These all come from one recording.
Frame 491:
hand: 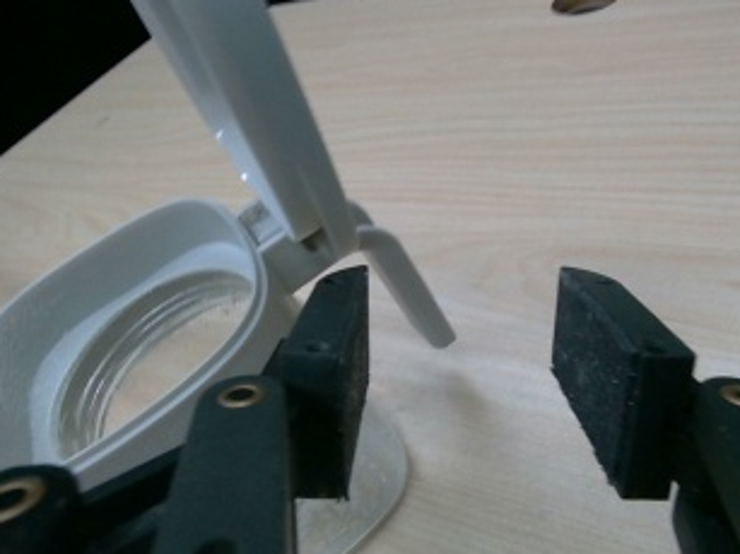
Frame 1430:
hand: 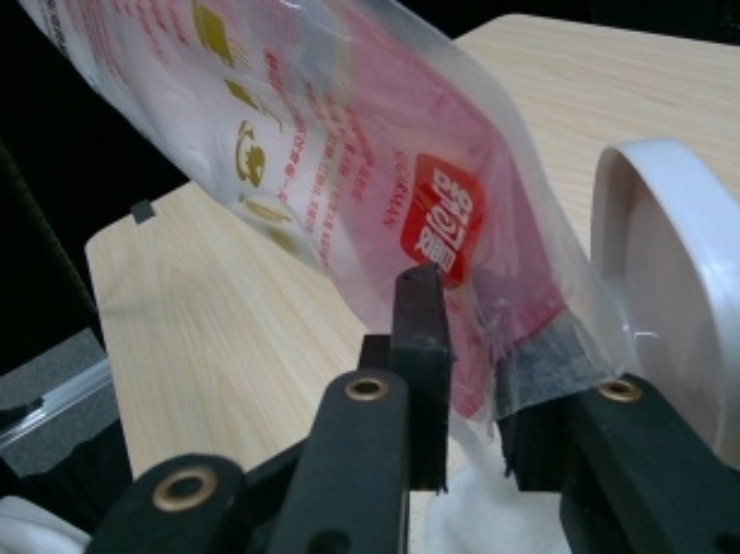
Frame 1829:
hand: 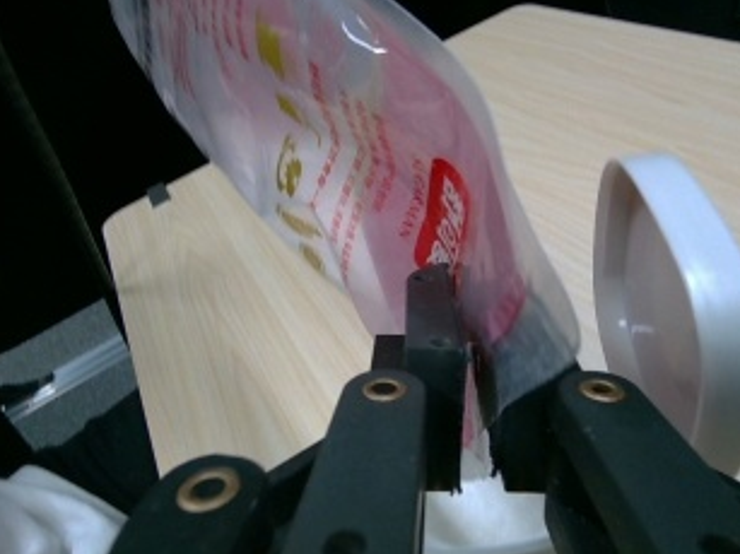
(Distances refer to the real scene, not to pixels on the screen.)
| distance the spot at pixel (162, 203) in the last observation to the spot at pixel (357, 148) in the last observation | 52 cm |
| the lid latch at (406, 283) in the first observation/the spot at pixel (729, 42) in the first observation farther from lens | the spot at pixel (729, 42) in the first observation |
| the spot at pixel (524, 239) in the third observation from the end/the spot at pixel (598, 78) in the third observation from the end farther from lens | the spot at pixel (598, 78) in the third observation from the end |
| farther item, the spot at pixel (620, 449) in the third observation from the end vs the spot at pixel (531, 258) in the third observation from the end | the spot at pixel (531, 258) in the third observation from the end |
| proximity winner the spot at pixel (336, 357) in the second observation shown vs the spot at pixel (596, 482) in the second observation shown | the spot at pixel (596, 482) in the second observation shown |
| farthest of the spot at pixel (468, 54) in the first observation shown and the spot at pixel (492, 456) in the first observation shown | the spot at pixel (468, 54) in the first observation shown |
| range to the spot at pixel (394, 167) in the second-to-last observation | 11 cm |
